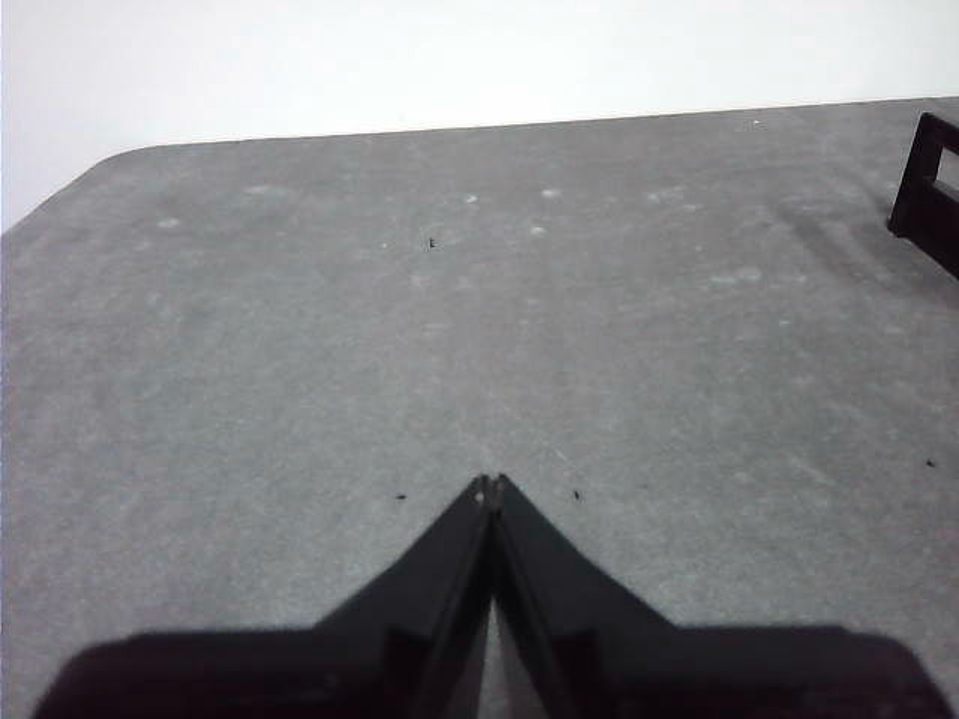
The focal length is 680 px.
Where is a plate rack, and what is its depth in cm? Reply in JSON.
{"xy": [926, 195], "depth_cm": 42.6}
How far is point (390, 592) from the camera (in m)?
0.087
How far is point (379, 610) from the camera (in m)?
0.082
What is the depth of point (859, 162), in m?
0.567
